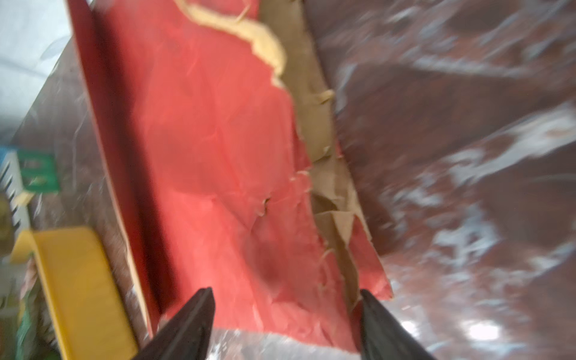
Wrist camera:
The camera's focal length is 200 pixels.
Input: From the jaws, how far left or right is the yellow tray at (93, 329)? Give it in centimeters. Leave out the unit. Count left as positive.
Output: 22.2
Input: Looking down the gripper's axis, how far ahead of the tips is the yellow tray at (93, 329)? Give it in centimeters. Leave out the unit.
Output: 7.5
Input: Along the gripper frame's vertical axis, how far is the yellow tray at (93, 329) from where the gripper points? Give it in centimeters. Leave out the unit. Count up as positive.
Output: -16.2
